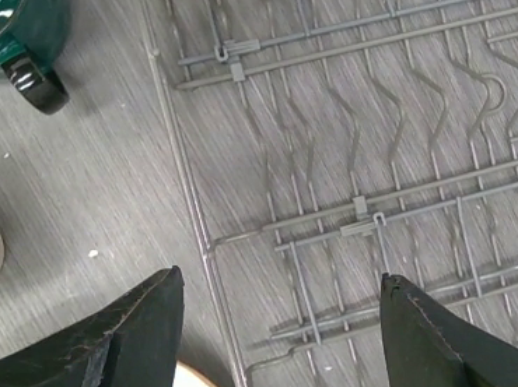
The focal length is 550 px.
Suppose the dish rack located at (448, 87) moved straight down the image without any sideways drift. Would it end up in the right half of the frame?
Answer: Yes.
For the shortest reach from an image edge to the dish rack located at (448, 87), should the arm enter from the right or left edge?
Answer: Right.
